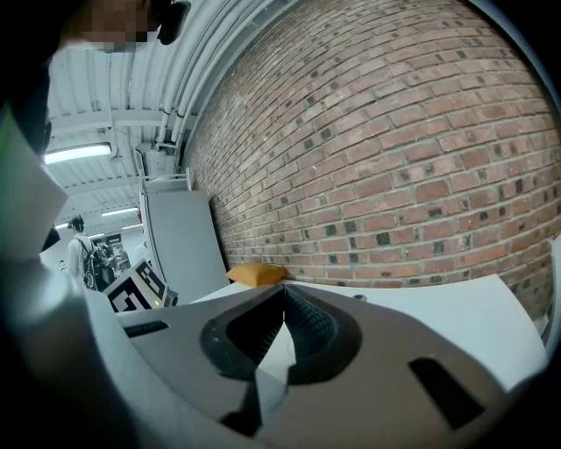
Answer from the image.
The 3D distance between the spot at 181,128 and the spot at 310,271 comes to 210.7 cm.
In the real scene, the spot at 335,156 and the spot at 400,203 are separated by 26.8 cm, point to point.
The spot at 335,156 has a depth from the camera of 42.9 cm.
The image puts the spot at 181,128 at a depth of 123.3 cm.
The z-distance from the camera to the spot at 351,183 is 41.4 cm.
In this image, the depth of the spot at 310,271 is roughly 59.1 cm.
